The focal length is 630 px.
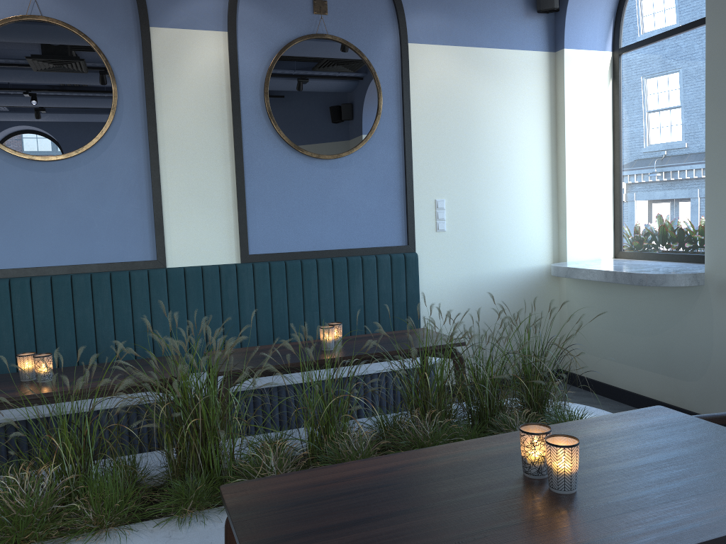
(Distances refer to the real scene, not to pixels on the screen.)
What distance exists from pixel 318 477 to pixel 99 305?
2.76m

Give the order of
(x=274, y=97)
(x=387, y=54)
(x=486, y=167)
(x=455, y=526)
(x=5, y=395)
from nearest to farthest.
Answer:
(x=455, y=526) < (x=5, y=395) < (x=274, y=97) < (x=387, y=54) < (x=486, y=167)

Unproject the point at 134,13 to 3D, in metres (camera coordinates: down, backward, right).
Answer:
(-1.62, -3.94, -1.43)

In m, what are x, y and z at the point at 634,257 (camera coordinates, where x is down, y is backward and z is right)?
(-0.12, -5.02, 2.17)

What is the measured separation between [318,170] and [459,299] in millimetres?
1477

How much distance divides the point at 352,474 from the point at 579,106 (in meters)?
4.24

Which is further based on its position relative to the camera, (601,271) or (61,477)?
(601,271)

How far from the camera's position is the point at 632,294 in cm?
443

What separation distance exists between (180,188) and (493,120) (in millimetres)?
2417

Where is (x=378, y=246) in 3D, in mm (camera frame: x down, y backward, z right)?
(-185, -4612, 117)

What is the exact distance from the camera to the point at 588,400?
15.3ft

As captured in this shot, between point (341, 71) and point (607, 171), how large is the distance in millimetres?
2353

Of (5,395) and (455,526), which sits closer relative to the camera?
(455,526)

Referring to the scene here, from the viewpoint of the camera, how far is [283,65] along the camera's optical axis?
427 centimetres

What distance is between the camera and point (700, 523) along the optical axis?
1302mm

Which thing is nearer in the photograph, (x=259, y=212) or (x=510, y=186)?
(x=259, y=212)

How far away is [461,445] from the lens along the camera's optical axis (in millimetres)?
1804

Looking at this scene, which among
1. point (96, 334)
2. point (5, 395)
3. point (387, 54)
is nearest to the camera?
point (5, 395)

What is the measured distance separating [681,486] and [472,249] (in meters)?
3.47

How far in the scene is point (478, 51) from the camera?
15.7 ft

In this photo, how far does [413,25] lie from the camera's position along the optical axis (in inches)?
181

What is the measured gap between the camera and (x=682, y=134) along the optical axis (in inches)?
179

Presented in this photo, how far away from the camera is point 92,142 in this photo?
3875 millimetres
